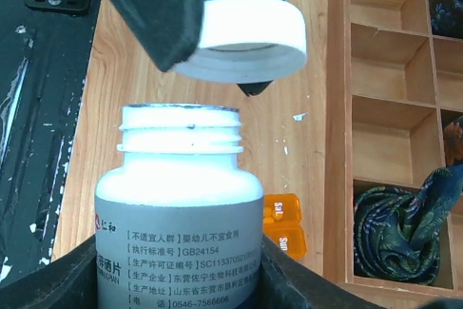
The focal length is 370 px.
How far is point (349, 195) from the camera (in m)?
0.306
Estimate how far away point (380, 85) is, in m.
0.400
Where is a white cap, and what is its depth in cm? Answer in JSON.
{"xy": [252, 43], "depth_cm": 9.4}
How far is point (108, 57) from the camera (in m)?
0.397
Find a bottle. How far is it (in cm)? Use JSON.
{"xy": [178, 212], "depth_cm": 8.9}
